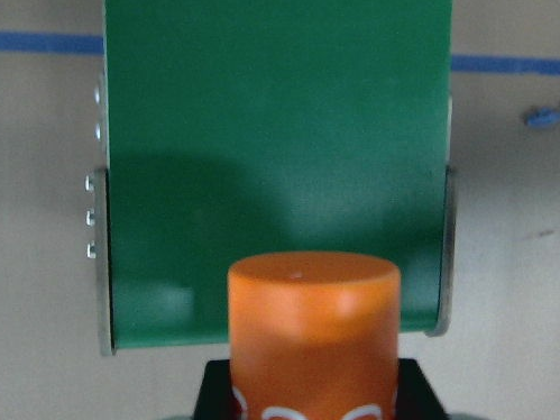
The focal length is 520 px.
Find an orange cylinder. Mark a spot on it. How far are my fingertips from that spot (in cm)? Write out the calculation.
Where the fingertips would meet: at (315, 384), depth ≈ 16.0 cm
Orange cylinder: at (313, 313), depth ≈ 12.7 cm
Forward = object depth - fingertip depth = 12.7 - 16.0 = -3.3 cm
Right of the fingertips ≈ -0.3 cm
Down from the fingertips ≈ -2.9 cm
Straight-line distance = sqrt(forward^2 + right^2 + down^2) = sqrt((-3.3)^2 + (-0.3)^2 + (-2.9)^2) = 4.4 cm
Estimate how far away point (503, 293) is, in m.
0.334
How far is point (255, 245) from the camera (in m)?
0.229
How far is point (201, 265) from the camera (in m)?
0.226
